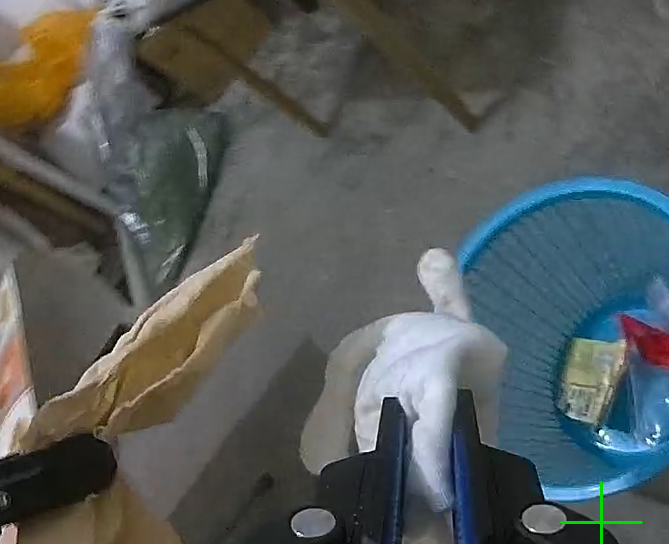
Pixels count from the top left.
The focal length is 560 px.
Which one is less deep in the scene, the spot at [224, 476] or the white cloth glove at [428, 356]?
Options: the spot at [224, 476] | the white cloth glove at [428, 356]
the white cloth glove at [428, 356]
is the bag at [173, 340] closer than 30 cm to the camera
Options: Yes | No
Yes
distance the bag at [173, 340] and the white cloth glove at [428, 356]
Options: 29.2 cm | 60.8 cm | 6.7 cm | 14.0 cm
6.7 cm
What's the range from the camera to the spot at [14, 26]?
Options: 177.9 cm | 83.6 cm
177.9 cm
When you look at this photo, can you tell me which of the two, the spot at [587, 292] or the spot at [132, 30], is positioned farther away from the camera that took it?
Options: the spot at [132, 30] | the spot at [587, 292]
the spot at [132, 30]
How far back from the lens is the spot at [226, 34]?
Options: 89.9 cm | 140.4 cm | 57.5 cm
140.4 cm
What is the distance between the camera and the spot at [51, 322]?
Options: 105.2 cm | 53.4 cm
53.4 cm
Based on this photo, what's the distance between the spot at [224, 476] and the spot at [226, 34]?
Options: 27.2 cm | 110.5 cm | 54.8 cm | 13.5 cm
110.5 cm
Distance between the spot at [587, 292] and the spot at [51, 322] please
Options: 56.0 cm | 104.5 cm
56.0 cm
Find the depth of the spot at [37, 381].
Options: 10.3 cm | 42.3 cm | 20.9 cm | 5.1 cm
42.3 cm
